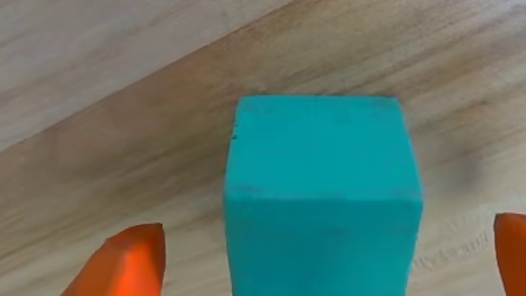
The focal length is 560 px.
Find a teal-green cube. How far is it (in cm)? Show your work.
Position in the image: (324, 193)
Edges: (225, 210), (422, 210)
Apparent size = 422 - 225 = 197 px
True size ~ 3.9 cm
Distance = focal length * true size / apparent size = 560 * 3.9 / 197 = 11.1 cm
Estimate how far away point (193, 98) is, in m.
0.141
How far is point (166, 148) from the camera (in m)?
0.151
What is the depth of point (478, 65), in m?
0.134
